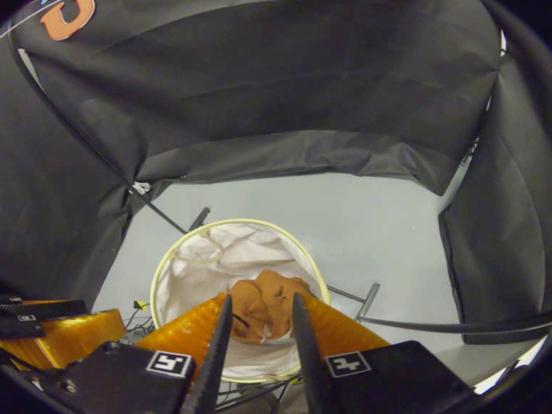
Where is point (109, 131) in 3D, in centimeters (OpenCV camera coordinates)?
(-74.6, -38.9, 78.3)

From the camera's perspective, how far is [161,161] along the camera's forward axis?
41.26 inches

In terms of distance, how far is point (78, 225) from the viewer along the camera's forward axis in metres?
0.749

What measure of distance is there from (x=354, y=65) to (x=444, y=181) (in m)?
0.805

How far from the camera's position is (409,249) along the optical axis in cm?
92.4

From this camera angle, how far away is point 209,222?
1105 mm

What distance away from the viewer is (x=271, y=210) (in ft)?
3.650

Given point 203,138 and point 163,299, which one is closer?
point 163,299

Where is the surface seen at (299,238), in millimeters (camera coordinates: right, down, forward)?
(108, 161, 1023)

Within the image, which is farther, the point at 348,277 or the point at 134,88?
the point at 348,277

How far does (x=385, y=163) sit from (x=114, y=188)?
1.329m

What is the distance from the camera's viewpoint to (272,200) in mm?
1143

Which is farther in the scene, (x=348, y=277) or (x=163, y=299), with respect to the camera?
(x=348, y=277)

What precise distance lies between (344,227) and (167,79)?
1.008m

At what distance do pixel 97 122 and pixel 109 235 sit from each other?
25.38 inches

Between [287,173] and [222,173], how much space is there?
347 millimetres

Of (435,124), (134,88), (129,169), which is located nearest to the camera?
(134,88)

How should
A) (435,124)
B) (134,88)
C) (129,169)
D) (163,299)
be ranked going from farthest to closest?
(129,169), (435,124), (134,88), (163,299)

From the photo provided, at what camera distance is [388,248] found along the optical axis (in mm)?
943

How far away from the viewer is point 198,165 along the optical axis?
1.116 meters

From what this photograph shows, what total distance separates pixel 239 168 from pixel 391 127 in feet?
2.551

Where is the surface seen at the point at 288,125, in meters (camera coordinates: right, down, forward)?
(0.058, -0.390, 0.920)

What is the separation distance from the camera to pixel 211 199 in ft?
3.862
